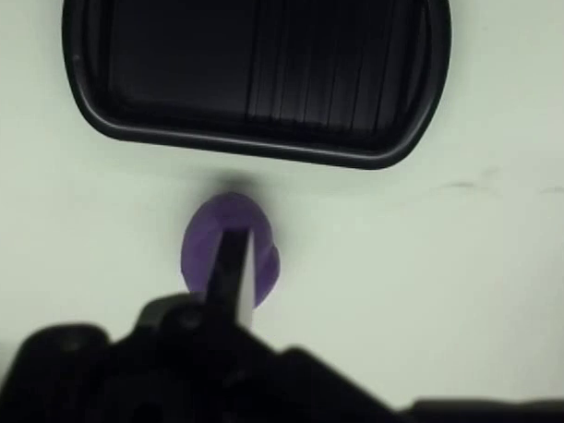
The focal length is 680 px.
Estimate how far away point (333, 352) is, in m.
0.534
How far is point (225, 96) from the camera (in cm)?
48.8
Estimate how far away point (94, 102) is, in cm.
48.0
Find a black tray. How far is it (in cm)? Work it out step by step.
Pixel: (167, 36)
Edges: (63, 15), (448, 64)
Span in pixels = √((448 - 63)² + (64 - 15)²) = 388 px
Actual span ≈ 26.5 cm
Depth = focal length × actual span / span in pixels = 680 × 26.5 / 388 = 46.4 cm
